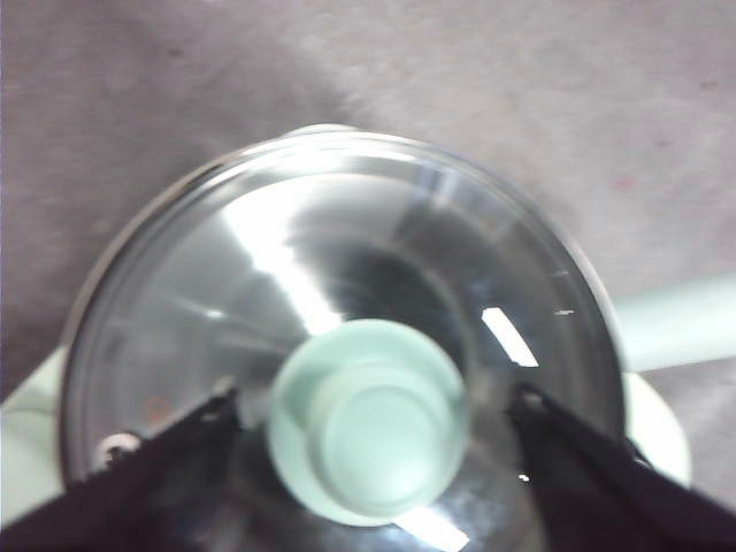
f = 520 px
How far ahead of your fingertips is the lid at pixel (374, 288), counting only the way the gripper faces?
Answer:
1.5 inches
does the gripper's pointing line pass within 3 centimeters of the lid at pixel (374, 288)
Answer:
Yes
